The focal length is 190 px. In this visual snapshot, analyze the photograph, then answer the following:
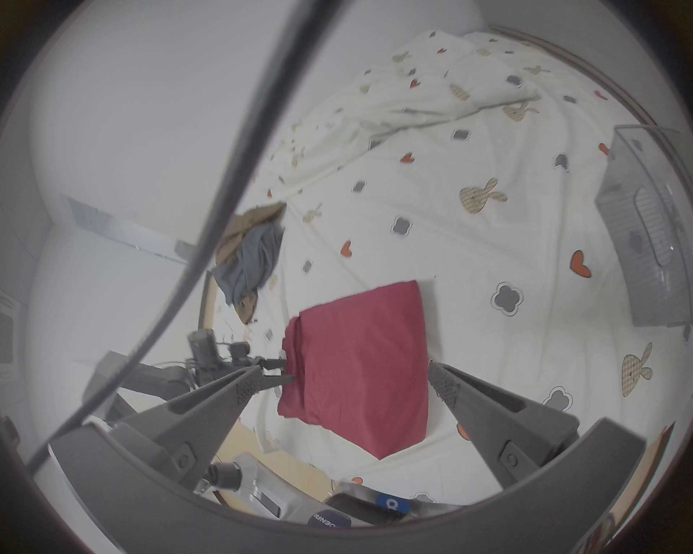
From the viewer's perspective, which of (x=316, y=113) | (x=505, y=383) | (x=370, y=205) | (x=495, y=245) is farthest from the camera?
(x=316, y=113)

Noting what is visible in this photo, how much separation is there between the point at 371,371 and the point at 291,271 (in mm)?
406

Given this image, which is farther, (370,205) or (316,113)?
(316,113)

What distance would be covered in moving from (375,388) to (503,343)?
0.193 meters

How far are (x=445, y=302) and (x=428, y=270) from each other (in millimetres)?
62

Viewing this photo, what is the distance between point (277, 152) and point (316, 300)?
782 mm

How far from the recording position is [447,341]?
10.29 inches

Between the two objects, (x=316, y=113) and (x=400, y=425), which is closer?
(x=400, y=425)

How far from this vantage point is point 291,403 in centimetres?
34.6

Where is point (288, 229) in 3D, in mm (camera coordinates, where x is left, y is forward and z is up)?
(202, 640, 171)

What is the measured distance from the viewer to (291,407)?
342 millimetres

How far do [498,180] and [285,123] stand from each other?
3.464ft

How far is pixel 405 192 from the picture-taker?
375 mm

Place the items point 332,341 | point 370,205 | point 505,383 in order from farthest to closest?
point 370,205
point 332,341
point 505,383

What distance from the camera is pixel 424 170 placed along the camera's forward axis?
0.356m

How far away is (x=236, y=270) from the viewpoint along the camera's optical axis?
60.6 cm

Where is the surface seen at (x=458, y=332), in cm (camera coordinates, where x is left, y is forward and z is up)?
(-17.3, 25.4, -8.3)

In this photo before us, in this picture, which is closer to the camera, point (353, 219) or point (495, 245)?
point (495, 245)

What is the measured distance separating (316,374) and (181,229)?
6.893ft

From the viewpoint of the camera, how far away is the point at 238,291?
0.608 metres

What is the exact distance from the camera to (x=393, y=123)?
404 mm

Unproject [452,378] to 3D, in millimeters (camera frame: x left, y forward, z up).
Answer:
(-48, 71, -45)

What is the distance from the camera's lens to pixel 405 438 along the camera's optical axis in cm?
20.3
